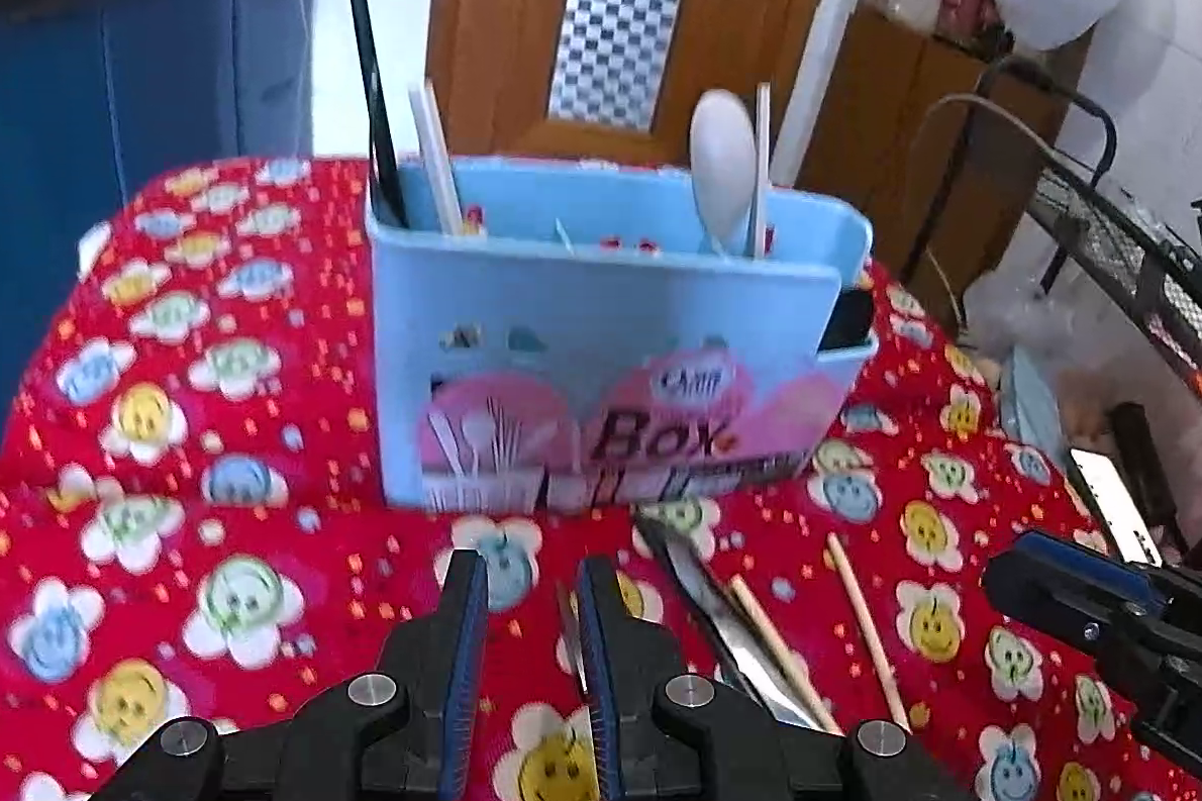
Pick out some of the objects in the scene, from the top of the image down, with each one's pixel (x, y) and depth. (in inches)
- spoon: [723, 158], 8.2 in
- white plastic bag: [1003, 312], 18.8 in
- light blue plastic box: [587, 349], 7.2 in
- spoon: [477, 425], 7.7 in
- wooden chopstick: [747, 603], 8.1 in
- silver metal knife: [743, 659], 7.2 in

